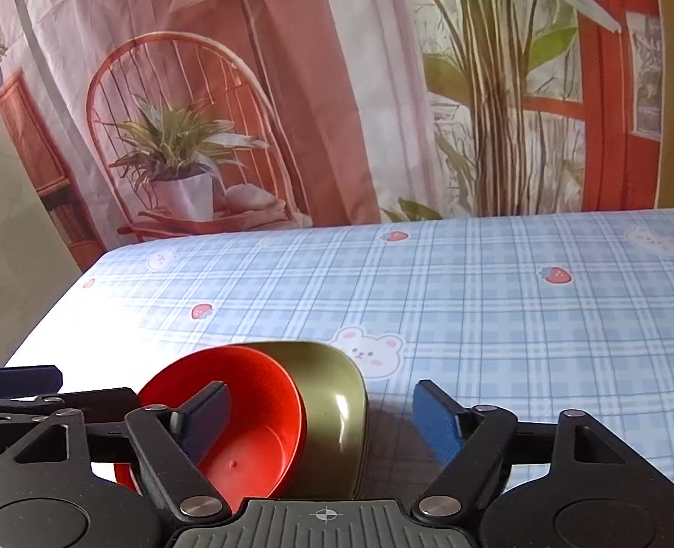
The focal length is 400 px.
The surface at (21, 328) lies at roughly 96 centimeters from the camera.
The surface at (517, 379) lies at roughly 26 centimeters from the camera.
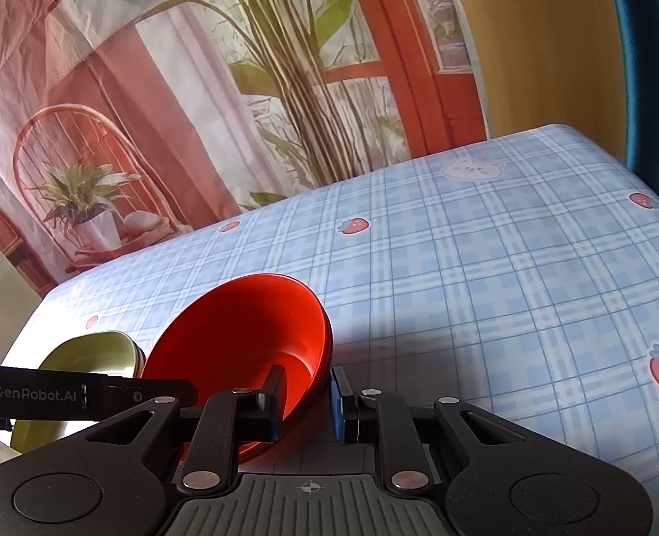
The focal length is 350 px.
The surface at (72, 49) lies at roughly 36 centimeters from the camera.
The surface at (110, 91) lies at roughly 42 centimeters from the camera.
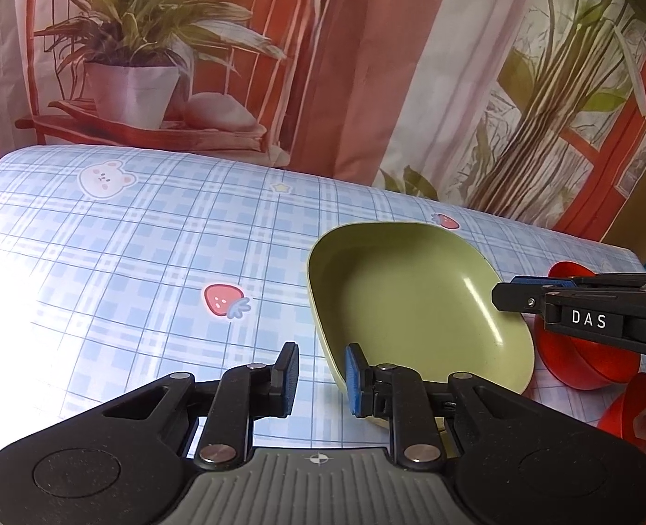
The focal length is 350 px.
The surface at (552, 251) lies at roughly 35 centimeters from the camera.
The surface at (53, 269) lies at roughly 19 centimeters from the camera.
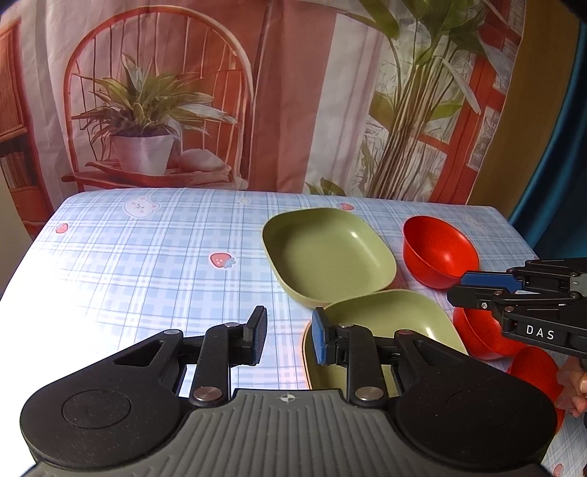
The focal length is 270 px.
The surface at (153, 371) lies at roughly 6 centimeters from the camera.
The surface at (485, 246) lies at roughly 41 centimeters from the camera.
